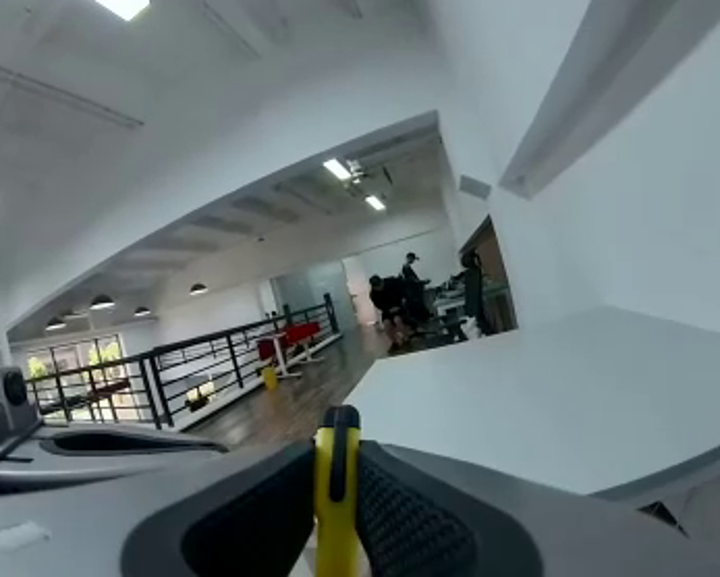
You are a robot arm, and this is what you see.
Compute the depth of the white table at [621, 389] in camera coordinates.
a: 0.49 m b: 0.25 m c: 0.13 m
a
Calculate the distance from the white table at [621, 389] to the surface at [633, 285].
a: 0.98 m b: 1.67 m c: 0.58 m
c
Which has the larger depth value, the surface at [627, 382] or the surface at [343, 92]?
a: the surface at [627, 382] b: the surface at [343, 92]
b
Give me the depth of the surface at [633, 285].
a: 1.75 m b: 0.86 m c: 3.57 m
b
